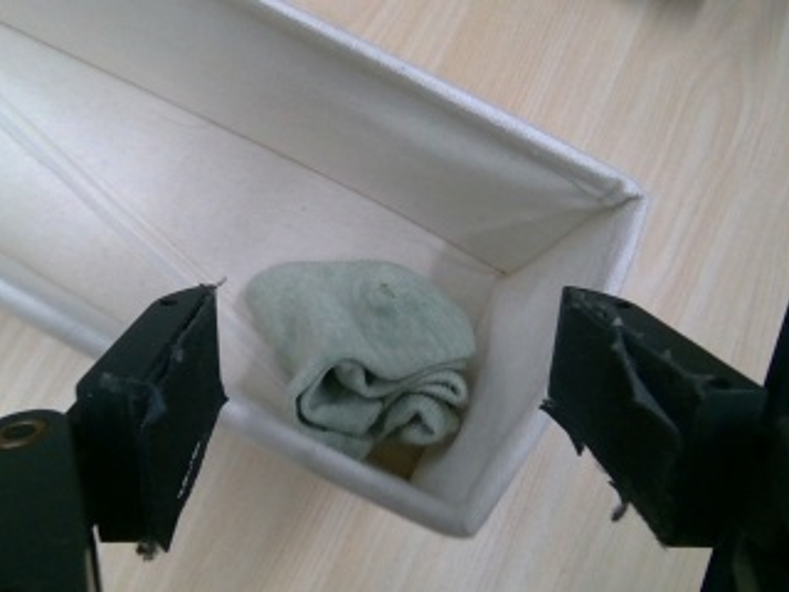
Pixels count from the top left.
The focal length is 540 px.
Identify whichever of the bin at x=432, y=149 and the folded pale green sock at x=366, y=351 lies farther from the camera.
the folded pale green sock
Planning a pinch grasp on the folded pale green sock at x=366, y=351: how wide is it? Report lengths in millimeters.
77 mm
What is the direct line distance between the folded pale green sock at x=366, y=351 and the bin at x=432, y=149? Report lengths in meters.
0.075 m
